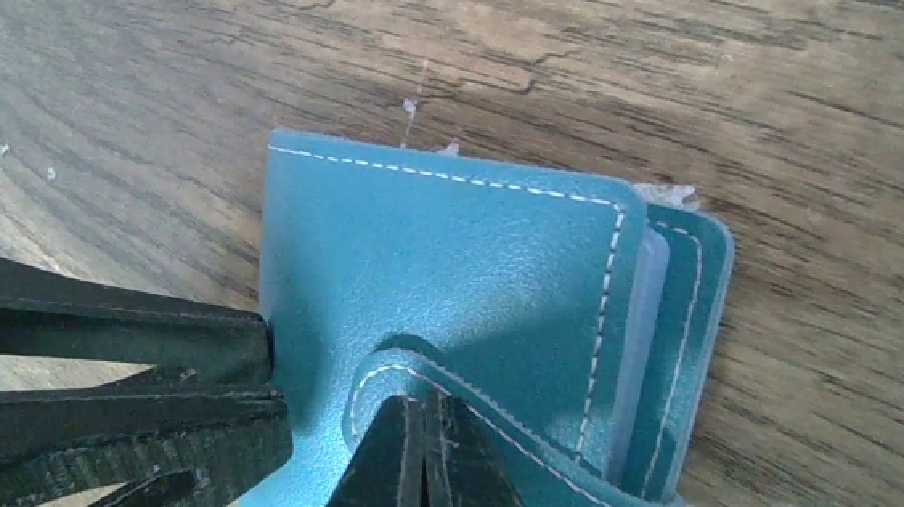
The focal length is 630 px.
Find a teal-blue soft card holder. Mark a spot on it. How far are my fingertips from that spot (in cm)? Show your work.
Where the fingertips would meet: pixel (423, 433), depth ≈ 9.5 cm
Teal-blue soft card holder: pixel (471, 278), depth ≈ 9.3 cm
Ahead = object depth - fingertip depth = 9.3 - 9.5 = -0.2 cm
Right of the fingertips ≈ 0.7 cm
Down from the fingertips ≈ -2.4 cm
Total distance = sqrt(ahead^2 + right^2 + down^2) = sqrt((-0.2)^2 + 0.7^2 + (-2.4)^2) = 2.5 cm
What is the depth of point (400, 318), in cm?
10.0
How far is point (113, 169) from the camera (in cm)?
16.3
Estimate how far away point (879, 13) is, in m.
0.080
